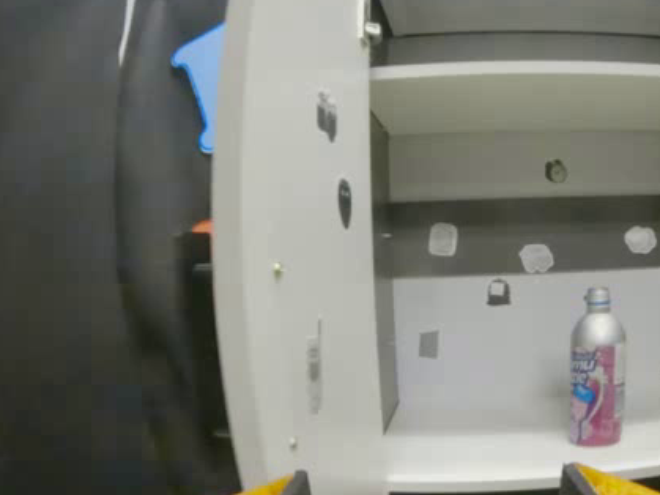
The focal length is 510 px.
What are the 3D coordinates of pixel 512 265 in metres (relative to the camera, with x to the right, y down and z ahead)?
(0.250, 0.029, 0.659)

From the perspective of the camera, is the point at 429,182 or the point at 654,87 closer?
the point at 654,87

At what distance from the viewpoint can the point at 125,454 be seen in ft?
2.91

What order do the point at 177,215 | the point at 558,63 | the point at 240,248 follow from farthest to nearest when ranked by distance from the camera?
1. the point at 177,215
2. the point at 558,63
3. the point at 240,248

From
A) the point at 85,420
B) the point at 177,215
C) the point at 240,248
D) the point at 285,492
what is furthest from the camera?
the point at 177,215

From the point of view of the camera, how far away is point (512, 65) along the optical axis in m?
0.43

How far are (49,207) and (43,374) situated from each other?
325mm

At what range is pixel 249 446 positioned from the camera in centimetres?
19.3

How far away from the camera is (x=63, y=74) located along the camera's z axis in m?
0.82

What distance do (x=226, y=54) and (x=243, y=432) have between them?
0.586 feet

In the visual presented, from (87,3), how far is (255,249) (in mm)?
982

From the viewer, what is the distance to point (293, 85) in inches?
9.97

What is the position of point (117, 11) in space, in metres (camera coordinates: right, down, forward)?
(-0.498, -0.570, 0.929)

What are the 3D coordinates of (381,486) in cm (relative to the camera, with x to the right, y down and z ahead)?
(3.7, 24.4, 40.7)

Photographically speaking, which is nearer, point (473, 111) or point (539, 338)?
point (473, 111)

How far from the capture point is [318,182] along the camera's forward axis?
295 mm

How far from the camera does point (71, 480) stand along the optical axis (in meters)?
0.75

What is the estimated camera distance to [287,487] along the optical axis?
0.14 meters

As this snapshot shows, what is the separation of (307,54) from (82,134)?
77.9 centimetres

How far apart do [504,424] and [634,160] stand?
1.504 ft

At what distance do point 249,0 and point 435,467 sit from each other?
46.3 centimetres

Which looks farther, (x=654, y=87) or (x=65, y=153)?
(x=65, y=153)

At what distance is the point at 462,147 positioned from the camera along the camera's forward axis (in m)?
0.68
